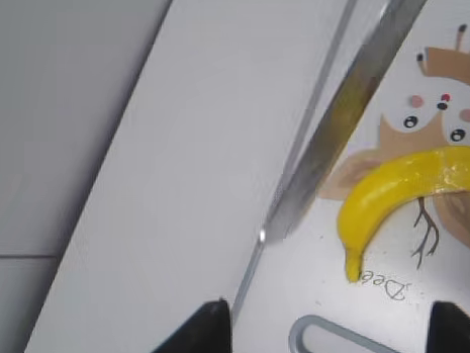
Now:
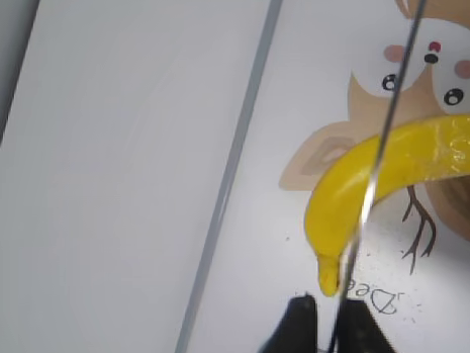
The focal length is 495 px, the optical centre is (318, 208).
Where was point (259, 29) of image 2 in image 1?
[313, 79]
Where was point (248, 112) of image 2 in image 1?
[300, 139]
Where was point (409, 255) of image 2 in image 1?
[417, 254]
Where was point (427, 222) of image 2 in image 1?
[432, 228]
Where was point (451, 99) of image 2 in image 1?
[455, 136]
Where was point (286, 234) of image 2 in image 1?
[322, 233]
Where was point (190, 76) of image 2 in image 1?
[258, 110]
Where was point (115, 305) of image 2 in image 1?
[182, 284]
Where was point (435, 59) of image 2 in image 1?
[445, 106]
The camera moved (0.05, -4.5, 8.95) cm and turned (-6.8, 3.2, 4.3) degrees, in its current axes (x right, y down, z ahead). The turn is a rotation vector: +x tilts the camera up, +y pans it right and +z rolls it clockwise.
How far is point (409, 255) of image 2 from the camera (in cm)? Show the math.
Same point in image 1: (417, 254)
Lens distortion: small
Corrected for the turn = (417, 254) rotated by (6.8, -3.2, -4.3) degrees = (389, 189)
Parallax in y = 189 - 255 = -66 px
Pixels from centre = 189 - 208 = -19 px
Depth = (focal length * move down - pixels from centre * move ahead) / parallax = (495 * (-4.5) - (-19) * 8.95) / (-66) = (-2227.5 - (-170.05)) / (-66) = -2057.45 / (-66) = 31.2 cm
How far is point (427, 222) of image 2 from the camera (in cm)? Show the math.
Same point in image 1: (432, 228)
Lens distortion: small
Corrected for the turn = (432, 228) rotated by (6.8, -3.2, -4.3) degrees = (403, 162)
Parallax in y = 162 - 222 = -60 px
Pixels from centre = 162 - 208 = -46 px
Depth = (focal length * move down - pixels from centre * move ahead) / parallax = (495 * (-4.5) - (-46) * 8.95) / (-60) = (-2227.5 - (-411.7)) / (-60) = -1815.8 / (-60) = 30.3 cm
